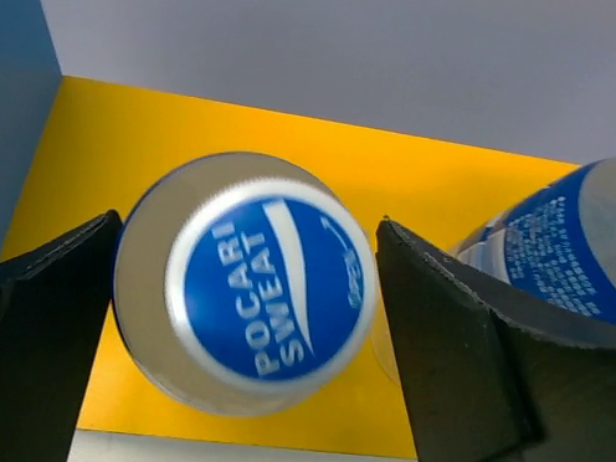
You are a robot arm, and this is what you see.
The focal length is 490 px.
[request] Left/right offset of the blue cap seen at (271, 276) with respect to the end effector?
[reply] Right by 0.7 centimeters.
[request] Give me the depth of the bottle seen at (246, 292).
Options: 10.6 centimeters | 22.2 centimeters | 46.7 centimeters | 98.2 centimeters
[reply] 10.6 centimeters
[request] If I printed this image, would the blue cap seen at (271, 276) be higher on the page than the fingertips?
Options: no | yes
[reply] no
